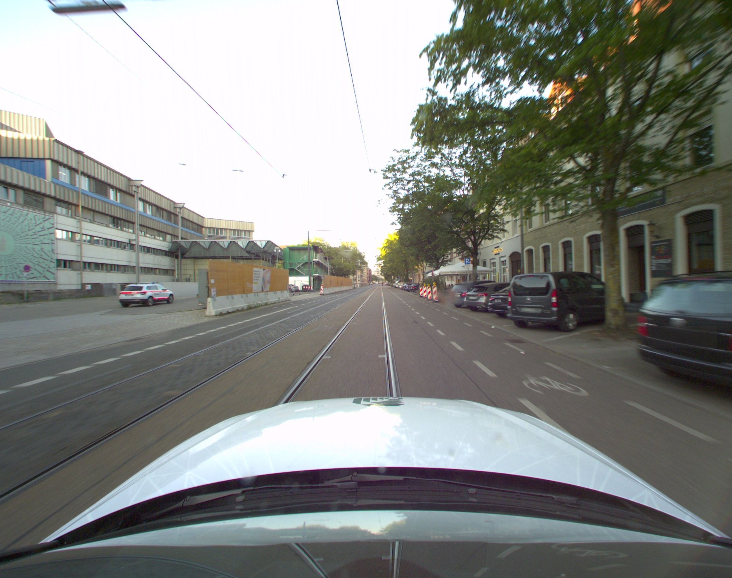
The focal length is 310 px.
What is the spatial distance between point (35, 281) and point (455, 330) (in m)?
38.1

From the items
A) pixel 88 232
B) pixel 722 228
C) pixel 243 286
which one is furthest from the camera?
pixel 88 232

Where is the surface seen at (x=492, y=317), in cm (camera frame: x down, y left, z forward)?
(119, -541, 1292)

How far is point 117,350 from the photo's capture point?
8400mm

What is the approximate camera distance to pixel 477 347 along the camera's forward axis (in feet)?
23.9

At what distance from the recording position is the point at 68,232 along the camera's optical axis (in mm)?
32650

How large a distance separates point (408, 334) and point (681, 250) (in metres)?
10.4

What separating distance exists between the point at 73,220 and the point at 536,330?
43.8 metres

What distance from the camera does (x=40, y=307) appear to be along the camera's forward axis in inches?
844

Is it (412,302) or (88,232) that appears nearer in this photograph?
(412,302)

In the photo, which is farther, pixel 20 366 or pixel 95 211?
pixel 95 211

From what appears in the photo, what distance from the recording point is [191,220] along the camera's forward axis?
197 feet

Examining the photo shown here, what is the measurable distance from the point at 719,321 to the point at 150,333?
1475cm

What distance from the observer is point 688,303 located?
4038 millimetres

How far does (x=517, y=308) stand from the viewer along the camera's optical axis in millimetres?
9658

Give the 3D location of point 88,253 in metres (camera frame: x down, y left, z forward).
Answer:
(-3.93, 30.84, 34.85)

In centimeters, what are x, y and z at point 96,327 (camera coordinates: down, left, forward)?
(151, 1077, 1259)

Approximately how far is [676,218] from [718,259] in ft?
6.54

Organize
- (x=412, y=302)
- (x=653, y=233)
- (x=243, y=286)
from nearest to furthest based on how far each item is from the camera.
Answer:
(x=653, y=233) → (x=243, y=286) → (x=412, y=302)

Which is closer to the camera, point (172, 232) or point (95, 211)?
point (95, 211)

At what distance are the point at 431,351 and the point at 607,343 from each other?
4.29 m

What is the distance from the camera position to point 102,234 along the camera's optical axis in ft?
121

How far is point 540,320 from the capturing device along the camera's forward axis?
8.88 metres
